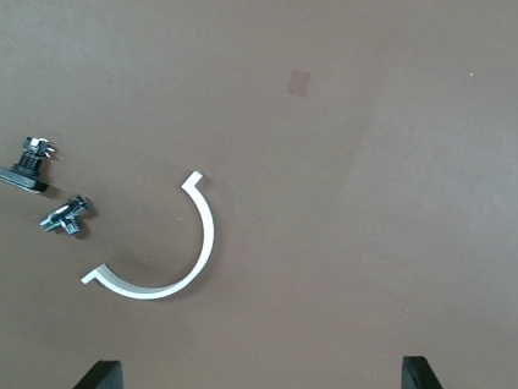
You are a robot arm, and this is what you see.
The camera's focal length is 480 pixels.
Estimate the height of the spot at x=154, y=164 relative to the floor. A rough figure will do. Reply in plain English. Its height is 0.00 m.
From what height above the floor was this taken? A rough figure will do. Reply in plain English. The camera is at 0.59 m.
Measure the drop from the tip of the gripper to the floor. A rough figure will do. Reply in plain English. I'd estimate 0.42 m.
